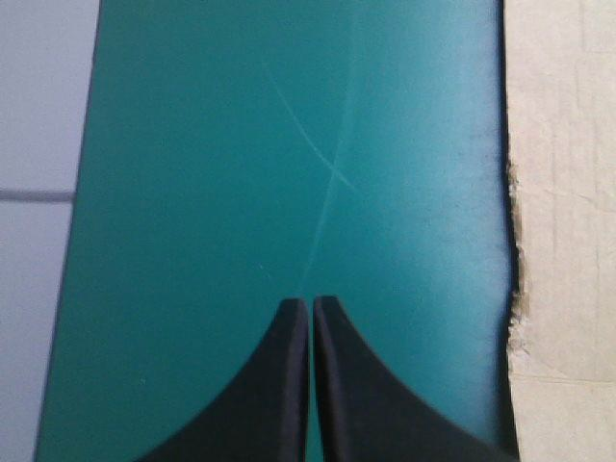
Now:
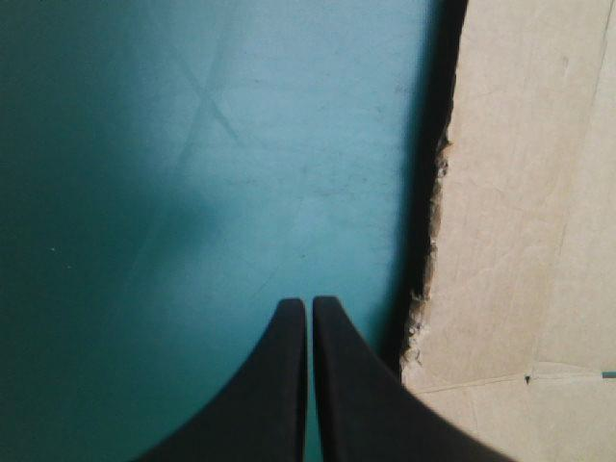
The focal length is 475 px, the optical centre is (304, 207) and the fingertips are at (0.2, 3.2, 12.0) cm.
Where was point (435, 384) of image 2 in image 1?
[549, 374]
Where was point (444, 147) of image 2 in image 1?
[510, 168]
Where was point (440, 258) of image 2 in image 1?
[529, 258]
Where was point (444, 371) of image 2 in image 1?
[558, 362]
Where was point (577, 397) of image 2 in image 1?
out of view
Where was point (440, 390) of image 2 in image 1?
[556, 381]
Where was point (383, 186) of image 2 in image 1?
[474, 209]
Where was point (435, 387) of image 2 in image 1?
[549, 377]
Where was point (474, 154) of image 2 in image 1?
[545, 170]
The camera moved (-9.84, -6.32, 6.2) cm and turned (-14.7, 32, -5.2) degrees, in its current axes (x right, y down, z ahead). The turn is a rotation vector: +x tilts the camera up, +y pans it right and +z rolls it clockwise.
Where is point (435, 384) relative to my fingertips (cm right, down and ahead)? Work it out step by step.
Match in image 1: (549, 374)
Lens distortion: small
Without the rotation = (549, 374) rotated by (14.7, -32, 5.2) degrees = (251, 240)
Parallax in x = 251 - 435 = -184 px
Pixels from centre = 251 - 304 = -53 px
Depth = (focal length * move right - pixels from centre * move ahead) / parallax = (475 * (-9.84) - (-53) * 6.2) / (-184) = (-4674 - (-328.6)) / (-184) = -4345.4 / (-184) = 23.6 cm
Right of the camera = (x - centre x) * depth / focal length = (435 - 304) * 23.6 / 475 = 6.5 cm
Down from the camera = (y - centre y) * depth / focal length = (384 - 207) * 23.6 / 475 = 8.8 cm
From the fingertips = (right, down, depth) - fingertips = (6.5, 8.8, 23.6) - (0.2, 3.2, 12.0) = (6.3, 5.6, 11.6) cm
Is that point where the fingertips would close? no
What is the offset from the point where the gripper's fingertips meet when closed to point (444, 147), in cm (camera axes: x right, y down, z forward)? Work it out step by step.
Match in image 1: (510, 168)
Lens distortion: small
Without the rotation = (510, 168) rotated by (14.7, -32, 5.2) degrees = (243, 52)
Parallax in x = 243 - 444 = -201 px
Pixels from centre = 243 - 304 = -61 px
Depth = (focal length * move right - pixels from centre * move ahead) / parallax = (475 * (-9.84) - (-61) * 6.2) / (-201) = (-4674 - (-378.2)) / (-201) = -4295.8 / (-201) = 21.4 cm
Right of the camera = (x - centre x) * depth / focal length = (444 - 304) * 21.4 / 475 = 6.3 cm
Down from the camera = (y - centre y) * depth / focal length = (147 - 207) * 21.4 / 475 = -2.7 cm
From the fingertips = (right, down, depth) - fingertips = (6.3, -2.7, 21.4) - (0.2, 3.2, 12.0) = (6.1, -5.9, 9.4) cm
Is that point where the fingertips would close? no
